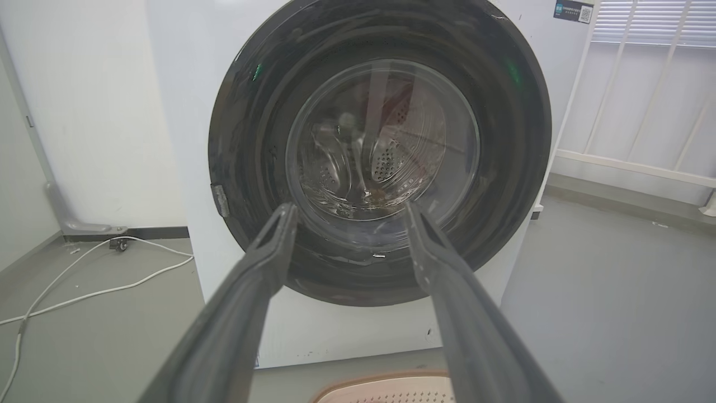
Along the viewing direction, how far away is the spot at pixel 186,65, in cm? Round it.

32 centimetres.

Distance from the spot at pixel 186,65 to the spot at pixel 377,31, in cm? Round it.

24 centimetres.

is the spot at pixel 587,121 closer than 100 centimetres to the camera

No.

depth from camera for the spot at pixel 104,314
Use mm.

749 millimetres.

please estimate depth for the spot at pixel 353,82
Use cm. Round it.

39 centimetres.

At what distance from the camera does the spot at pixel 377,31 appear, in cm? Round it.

34 centimetres.

